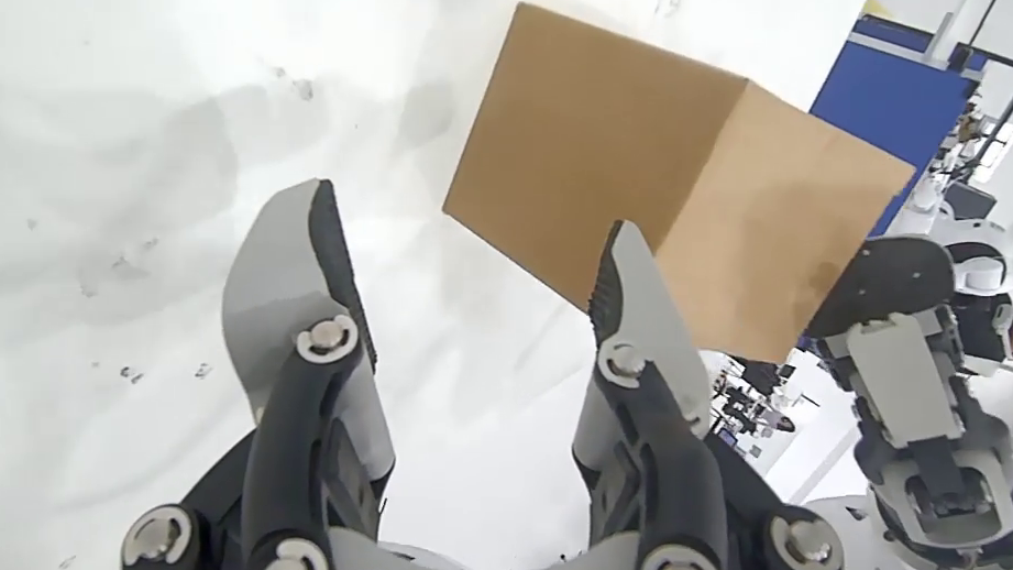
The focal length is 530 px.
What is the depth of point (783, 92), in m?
0.46
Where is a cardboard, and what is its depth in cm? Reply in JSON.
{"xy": [749, 200], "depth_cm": 15.5}
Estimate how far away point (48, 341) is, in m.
0.12
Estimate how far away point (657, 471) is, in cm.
7.0
